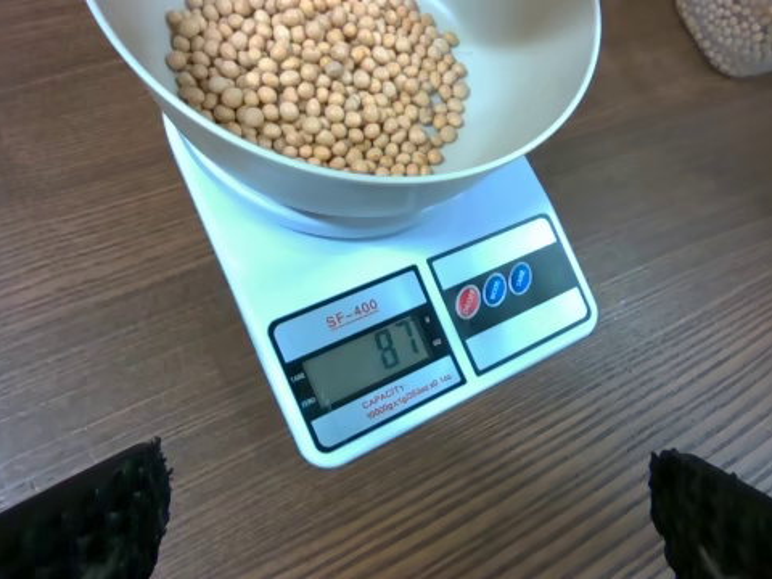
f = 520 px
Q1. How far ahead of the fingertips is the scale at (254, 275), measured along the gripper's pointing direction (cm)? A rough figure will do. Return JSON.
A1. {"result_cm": 12}

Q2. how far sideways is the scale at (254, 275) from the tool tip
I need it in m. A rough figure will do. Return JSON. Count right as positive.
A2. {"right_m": -0.07}

